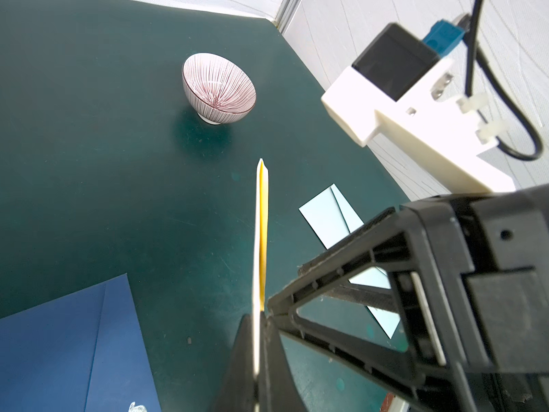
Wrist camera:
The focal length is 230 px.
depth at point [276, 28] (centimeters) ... 62.4
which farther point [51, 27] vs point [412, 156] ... point [51, 27]
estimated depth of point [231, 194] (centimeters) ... 32.4
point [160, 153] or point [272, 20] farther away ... point [272, 20]
